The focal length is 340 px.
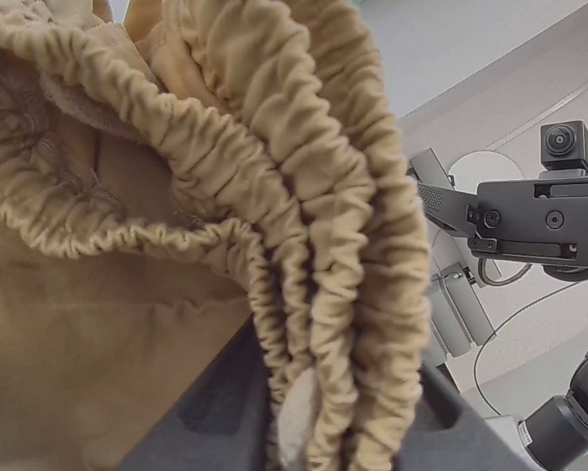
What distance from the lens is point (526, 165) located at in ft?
7.259

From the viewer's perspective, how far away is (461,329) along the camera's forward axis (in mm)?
2250

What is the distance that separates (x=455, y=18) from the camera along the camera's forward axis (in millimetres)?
1528

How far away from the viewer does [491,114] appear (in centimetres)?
218.9

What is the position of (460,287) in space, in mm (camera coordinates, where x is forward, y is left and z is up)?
(2184, -1101, -396)

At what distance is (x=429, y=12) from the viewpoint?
155.7cm

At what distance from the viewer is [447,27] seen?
5.111ft

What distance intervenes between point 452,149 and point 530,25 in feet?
3.508

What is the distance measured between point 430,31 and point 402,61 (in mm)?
251

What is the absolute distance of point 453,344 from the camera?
7.538 feet

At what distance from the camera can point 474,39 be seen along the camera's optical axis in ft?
5.042

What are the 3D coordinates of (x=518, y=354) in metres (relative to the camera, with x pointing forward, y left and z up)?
(2.438, -1.738, -1.057)

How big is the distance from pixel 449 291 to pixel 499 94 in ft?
4.931

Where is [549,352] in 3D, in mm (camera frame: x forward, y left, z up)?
(2289, -1937, -1047)

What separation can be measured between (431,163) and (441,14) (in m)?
0.959

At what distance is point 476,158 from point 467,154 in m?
0.078

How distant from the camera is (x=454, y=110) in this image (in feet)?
7.386
